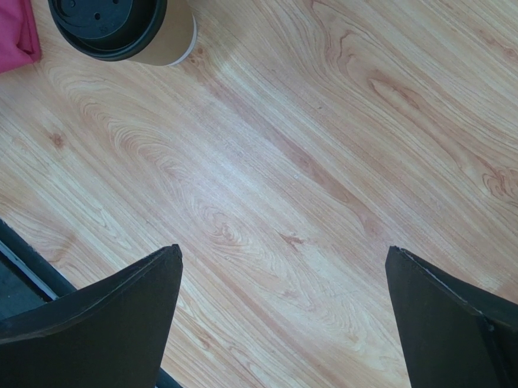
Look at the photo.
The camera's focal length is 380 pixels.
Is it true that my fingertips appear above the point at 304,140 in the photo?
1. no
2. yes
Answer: 1.
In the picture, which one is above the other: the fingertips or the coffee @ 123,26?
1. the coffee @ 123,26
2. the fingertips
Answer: 1.
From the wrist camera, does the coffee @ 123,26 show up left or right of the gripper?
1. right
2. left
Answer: 2.
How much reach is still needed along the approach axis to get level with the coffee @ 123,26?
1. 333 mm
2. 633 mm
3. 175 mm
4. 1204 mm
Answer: 3.
